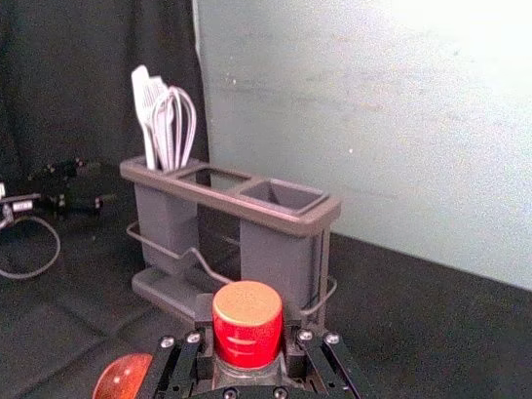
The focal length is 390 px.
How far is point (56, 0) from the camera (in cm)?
84.3
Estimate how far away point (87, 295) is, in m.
0.467
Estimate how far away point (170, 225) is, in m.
0.404
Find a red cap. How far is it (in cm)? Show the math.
Location: (247, 323)
Endpoints: (248, 281), (248, 369)
Size in pixels = 369 - 281 = 88 px
Physical size ≈ 2.7 cm
Depth = focal length · physical size / size in pixels = 390 · 2.7 / 88 = 12.0 cm
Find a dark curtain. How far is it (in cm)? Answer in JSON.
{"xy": [56, 47], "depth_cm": 86.9}
